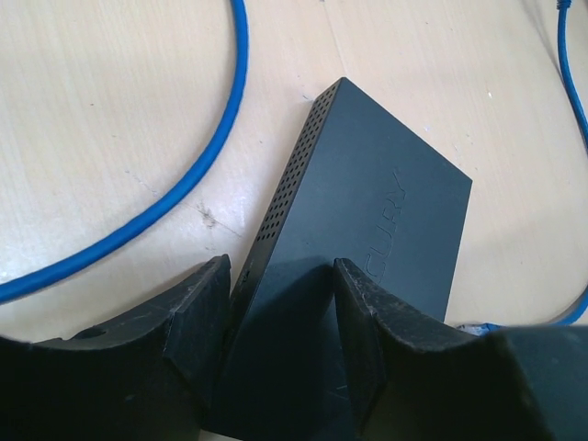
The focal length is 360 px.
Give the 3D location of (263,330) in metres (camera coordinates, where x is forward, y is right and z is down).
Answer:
(0.127, -0.012, 0.037)

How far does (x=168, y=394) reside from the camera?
7.8cm

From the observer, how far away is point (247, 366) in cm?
12.3

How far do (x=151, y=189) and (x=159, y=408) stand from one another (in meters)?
0.093

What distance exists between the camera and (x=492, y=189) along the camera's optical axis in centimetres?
25.7

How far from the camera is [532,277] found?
0.265 m

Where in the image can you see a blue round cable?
(195, 172)

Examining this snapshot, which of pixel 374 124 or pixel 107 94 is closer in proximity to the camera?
pixel 107 94

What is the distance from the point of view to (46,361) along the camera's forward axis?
0.044 meters

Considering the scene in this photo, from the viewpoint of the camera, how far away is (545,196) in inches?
11.48

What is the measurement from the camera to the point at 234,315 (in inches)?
5.23

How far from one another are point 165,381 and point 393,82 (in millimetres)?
211

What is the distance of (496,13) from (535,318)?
9.82 inches

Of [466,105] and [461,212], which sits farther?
[466,105]

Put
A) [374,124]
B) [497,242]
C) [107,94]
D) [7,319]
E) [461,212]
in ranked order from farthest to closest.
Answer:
[497,242] > [461,212] > [374,124] > [107,94] > [7,319]

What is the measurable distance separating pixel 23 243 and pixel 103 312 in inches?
1.39

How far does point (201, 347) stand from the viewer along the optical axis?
4.09 inches

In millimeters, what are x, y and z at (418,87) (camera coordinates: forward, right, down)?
(234, 80, -90)
